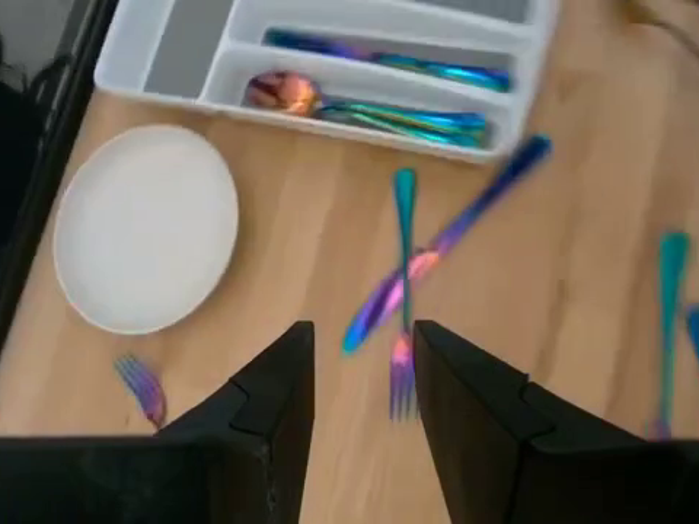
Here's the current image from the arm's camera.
Question: To get my fingers lined up with the fork at (404, 179), which way and how far do I move sideways, in mm? Positive means right.
Answer: 54

Question: To get my fingers lined up with the purple-pink iridescent knife at (385, 300), which way and how far do I move sideways, in mm? Use signs: + is right.
Answer: 37

Question: I'd like the distance from the camera to the fork at (404, 179). In mm, please.
Answer: 396

